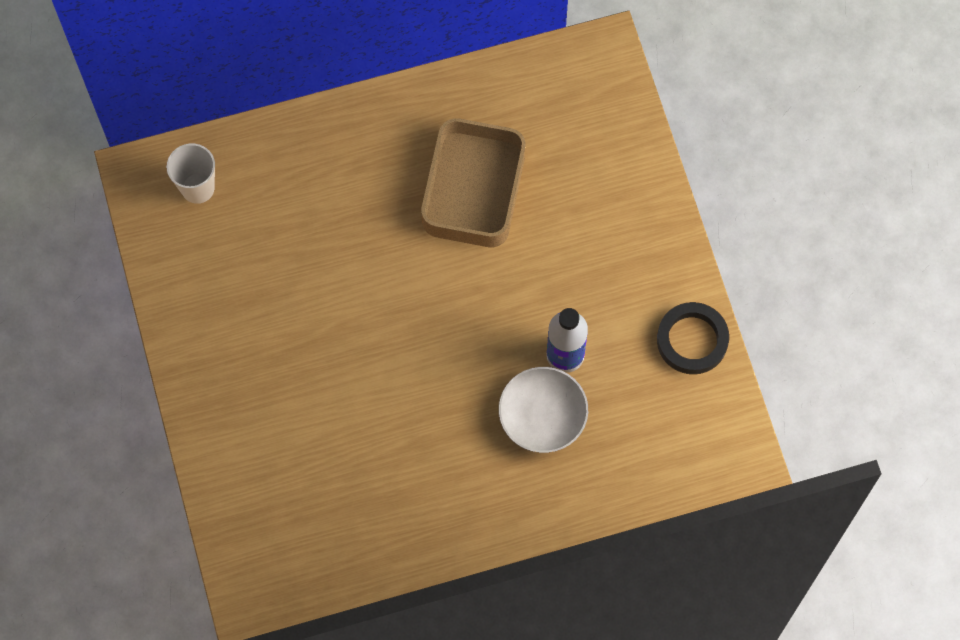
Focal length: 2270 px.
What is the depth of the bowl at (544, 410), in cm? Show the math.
True span ~ 13.4 cm
Edges: (499, 410), (587, 410)
Span in the image = 587 - 499 = 88 px
Depth = focal length * true span / span in the image = 2270 * 13.4 / 88 = 345.7 cm
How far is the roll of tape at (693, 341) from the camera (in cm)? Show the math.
True span ~ 11.3 cm
Edges: (693, 302), (693, 373)
Span in the image = 373 - 302 = 71 px
Depth = focal length * true span / span in the image = 2270 * 11.3 / 71 = 361.3 cm
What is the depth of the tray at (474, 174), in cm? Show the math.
True span ~ 19.8 cm
Edges: (460, 241), (485, 124)
Span in the image = sqrt((485 - 460)**2 + (241 - 124)**2) = 120 px
Depth = focal length * true span / span in the image = 2270 * 19.8 / 120 = 374.6 cm
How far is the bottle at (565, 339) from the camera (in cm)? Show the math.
True span ~ 5.5 cm
Edges: (548, 338), (585, 342)
Span in the image = sqrt((585 - 548)**2 + (342 - 338)**2) = 37 px
Depth = focal length * true span / span in the image = 2270 * 5.5 / 37 = 337.4 cm
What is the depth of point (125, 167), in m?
3.606
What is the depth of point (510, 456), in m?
3.449
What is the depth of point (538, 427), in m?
3.460
